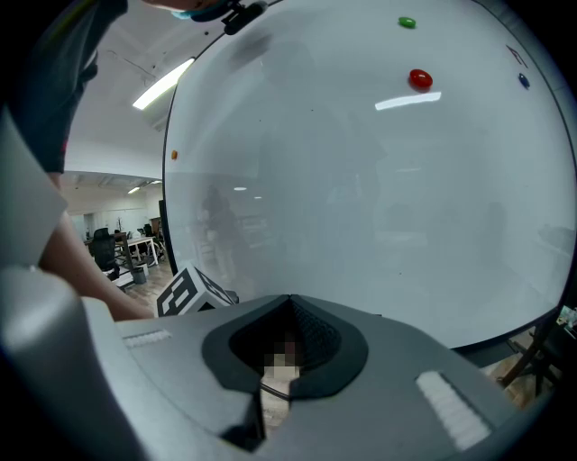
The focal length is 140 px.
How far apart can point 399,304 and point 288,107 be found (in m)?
0.30

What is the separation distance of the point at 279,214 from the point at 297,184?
4.8cm

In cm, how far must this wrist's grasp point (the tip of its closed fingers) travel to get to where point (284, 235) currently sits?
9.3

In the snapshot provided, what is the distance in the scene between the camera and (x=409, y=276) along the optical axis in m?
0.12

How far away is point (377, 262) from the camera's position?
14.0 cm

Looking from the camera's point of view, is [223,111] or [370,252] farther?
[223,111]

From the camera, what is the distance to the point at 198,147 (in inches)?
9.88

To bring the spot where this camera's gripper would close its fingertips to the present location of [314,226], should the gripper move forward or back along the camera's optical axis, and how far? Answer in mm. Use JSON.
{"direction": "forward", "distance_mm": 61}

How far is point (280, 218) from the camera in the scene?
186 mm

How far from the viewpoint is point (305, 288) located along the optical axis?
0.19 m

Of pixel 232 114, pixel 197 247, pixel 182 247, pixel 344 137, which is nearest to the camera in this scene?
pixel 344 137

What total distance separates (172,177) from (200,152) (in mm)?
187

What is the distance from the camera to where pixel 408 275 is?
125 millimetres

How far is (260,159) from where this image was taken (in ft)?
0.61

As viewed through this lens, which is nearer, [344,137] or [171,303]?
[171,303]

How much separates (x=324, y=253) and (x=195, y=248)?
330 millimetres

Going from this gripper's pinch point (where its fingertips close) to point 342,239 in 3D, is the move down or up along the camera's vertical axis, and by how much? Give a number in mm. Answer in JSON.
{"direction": "up", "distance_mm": 41}

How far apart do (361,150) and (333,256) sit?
0.13 meters

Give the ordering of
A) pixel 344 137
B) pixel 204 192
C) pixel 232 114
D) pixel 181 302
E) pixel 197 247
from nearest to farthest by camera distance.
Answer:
pixel 181 302, pixel 344 137, pixel 232 114, pixel 204 192, pixel 197 247

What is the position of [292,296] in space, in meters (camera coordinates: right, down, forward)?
(0.002, 0.052, 0.097)

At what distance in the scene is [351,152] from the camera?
13.3cm

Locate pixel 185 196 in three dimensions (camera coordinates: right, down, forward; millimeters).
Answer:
(-276, -85, 303)

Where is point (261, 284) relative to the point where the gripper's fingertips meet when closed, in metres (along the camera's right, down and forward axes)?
(-0.043, 0.044, 0.119)

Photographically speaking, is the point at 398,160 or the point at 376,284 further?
the point at 376,284

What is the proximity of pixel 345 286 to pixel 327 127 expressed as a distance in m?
0.20

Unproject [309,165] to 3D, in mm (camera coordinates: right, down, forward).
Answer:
(24, -78, 156)

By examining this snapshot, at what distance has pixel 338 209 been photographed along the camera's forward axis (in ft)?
0.49
